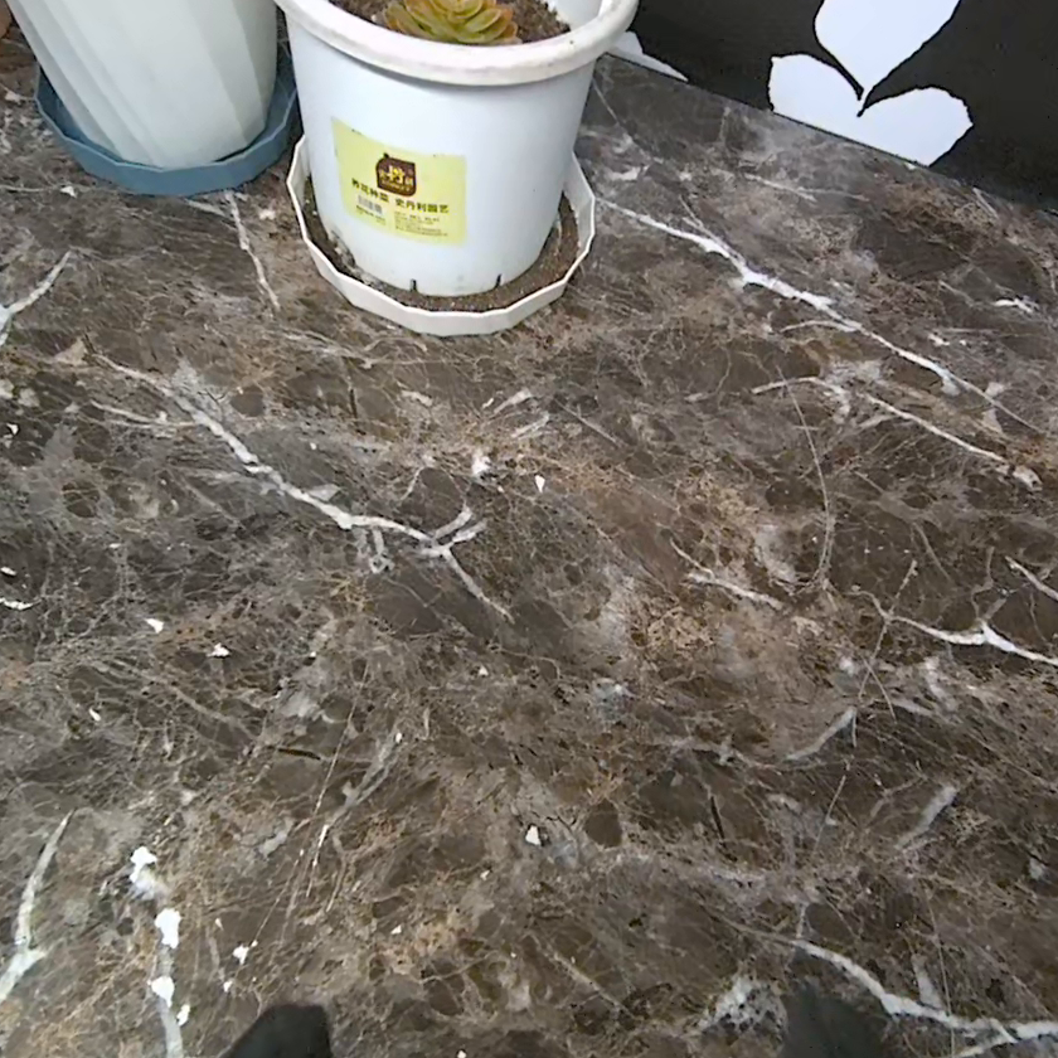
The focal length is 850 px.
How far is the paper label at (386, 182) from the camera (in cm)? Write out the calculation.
Physical size ≈ 6.0 cm
Endpoints: (338, 168), (464, 206)
Size in pixels = √((464 − 338)² + (206 − 168)²) = 132 px
Distance from the camera = focal length × physical size ÷ size in pixels = 850 × 6.0 ÷ 132 = 38.6 cm
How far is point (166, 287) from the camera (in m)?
0.431
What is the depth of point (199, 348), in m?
0.419
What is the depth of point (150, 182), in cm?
44.9
